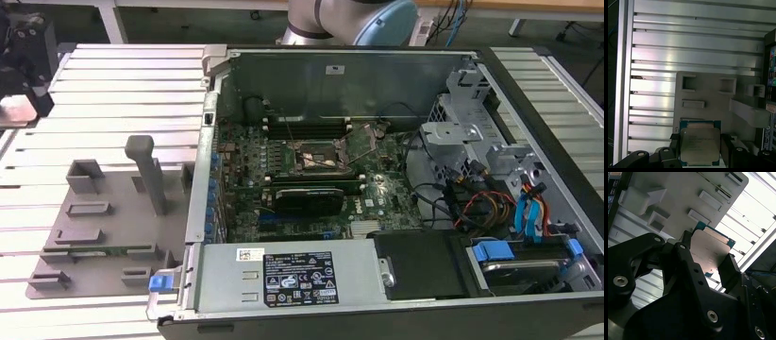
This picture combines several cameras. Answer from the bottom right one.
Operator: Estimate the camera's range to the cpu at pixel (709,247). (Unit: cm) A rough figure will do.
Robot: 14
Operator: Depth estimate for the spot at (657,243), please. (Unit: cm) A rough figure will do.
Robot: 10
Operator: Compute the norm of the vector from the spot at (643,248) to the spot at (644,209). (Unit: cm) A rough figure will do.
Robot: 13
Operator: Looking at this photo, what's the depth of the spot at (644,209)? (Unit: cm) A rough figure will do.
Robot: 20
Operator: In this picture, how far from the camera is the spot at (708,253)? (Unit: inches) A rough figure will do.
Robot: 6
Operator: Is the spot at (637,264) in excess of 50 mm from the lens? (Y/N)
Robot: Y
